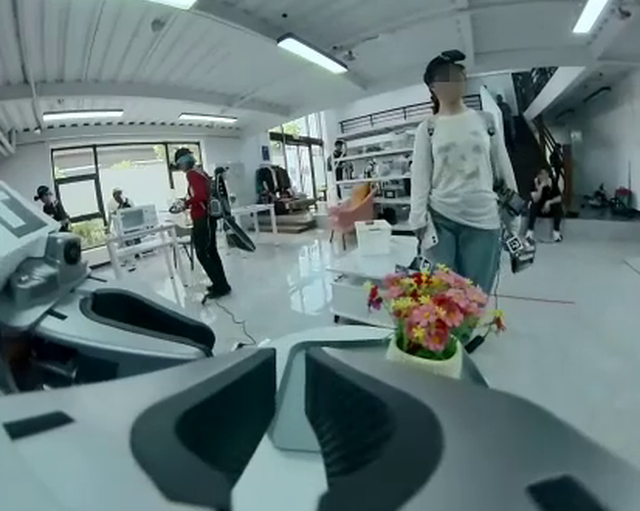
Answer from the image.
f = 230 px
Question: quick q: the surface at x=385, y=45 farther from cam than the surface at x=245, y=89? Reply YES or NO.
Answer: NO

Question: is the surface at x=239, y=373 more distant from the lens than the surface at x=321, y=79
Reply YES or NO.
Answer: NO

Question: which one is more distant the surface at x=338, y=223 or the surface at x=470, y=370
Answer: the surface at x=338, y=223

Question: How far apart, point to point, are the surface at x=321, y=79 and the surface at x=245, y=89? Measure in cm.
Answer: about 131 centimetres

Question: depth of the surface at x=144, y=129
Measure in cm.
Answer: about 346 centimetres

